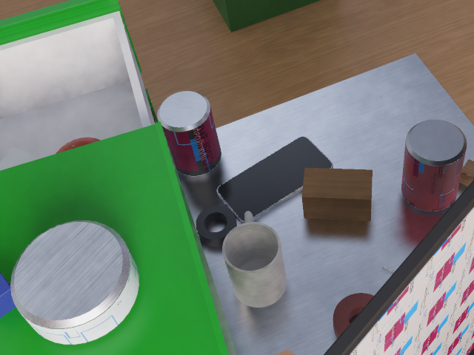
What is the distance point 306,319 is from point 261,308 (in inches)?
2.33

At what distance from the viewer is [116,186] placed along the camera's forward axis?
1.892 ft

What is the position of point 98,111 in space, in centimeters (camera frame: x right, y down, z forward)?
(-15.4, -7.4, 79.6)

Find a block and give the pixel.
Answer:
[337,194]

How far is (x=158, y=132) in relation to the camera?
60.4 cm

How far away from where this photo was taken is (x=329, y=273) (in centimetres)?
92.5

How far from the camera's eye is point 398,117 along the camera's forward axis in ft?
3.484

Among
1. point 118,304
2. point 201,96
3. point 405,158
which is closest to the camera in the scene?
point 118,304

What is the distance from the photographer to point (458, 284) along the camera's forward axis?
490 millimetres

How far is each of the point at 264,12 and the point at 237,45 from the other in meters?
0.133

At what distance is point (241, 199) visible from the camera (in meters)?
1.001

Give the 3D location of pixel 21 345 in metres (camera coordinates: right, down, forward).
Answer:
(-0.151, 0.118, 0.504)

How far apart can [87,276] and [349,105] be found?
0.682m

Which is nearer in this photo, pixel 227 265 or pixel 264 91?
pixel 227 265

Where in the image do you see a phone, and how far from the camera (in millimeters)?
(272,179), 1015 millimeters

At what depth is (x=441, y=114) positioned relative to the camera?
105.5cm

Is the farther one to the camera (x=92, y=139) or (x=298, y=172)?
(x=298, y=172)

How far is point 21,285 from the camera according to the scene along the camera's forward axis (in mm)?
492

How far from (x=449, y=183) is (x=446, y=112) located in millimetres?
183
